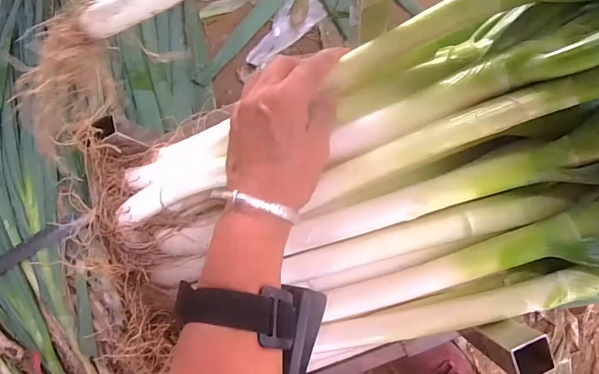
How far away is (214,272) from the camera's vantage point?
10.16 inches

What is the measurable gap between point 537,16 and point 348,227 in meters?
0.215

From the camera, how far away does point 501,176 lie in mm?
274

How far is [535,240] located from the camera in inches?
10.35

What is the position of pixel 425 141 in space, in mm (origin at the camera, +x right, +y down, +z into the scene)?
(85, -31, 286)

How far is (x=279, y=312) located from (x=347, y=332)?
104mm

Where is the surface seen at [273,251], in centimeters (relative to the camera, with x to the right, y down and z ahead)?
(-1.7, 3.9, 26.8)

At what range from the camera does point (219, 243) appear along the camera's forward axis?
0.271 meters

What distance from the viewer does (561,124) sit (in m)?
0.256

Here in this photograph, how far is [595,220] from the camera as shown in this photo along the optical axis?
0.799 feet

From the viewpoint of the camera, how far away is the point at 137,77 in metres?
0.699

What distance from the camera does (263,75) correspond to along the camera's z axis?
0.313 meters

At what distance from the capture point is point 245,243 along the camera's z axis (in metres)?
0.257

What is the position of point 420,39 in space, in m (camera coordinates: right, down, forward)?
(0.084, -0.110, 0.298)

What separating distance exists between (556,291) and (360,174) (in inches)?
6.40
